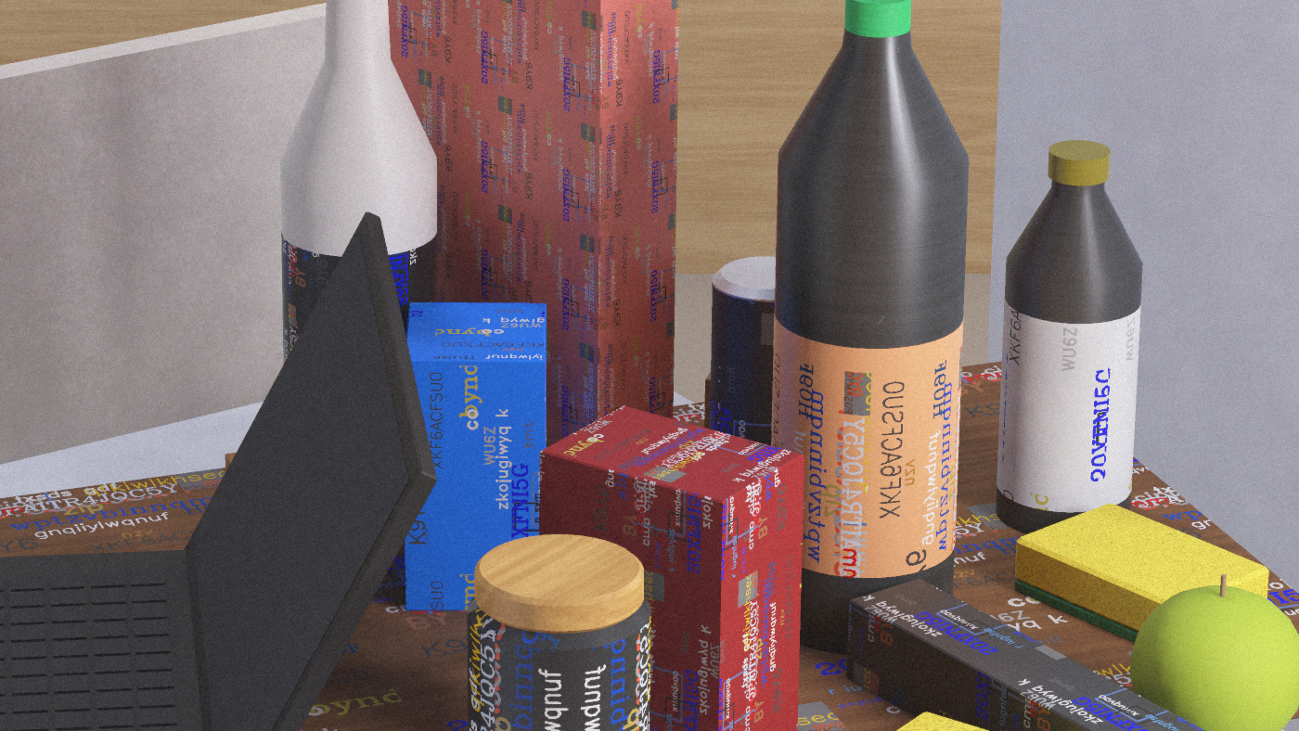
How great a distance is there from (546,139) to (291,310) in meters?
0.151

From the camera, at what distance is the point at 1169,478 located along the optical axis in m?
2.817

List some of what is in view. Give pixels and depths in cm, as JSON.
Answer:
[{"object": "box", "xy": [475, 440], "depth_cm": 235.5}]

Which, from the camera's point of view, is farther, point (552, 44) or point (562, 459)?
point (552, 44)

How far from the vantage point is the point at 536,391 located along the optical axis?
2.346 meters

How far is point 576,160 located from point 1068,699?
1.245ft

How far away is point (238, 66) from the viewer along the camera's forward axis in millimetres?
2721

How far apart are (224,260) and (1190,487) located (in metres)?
0.554

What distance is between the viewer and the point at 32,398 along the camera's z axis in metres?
2.713

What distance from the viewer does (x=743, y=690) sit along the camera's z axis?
7.116 ft

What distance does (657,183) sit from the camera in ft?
7.948

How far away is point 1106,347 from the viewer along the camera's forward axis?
2440 millimetres

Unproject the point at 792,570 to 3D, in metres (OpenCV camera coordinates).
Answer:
(0.062, 0.089, 2.181)

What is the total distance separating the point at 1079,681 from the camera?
2.230 meters

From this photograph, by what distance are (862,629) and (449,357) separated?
23.2 centimetres

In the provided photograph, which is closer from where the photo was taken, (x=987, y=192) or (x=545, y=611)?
(x=545, y=611)

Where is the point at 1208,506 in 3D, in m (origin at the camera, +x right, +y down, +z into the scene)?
(0.312, 0.079, 2.793)

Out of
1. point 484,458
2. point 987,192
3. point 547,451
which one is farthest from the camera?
point 987,192
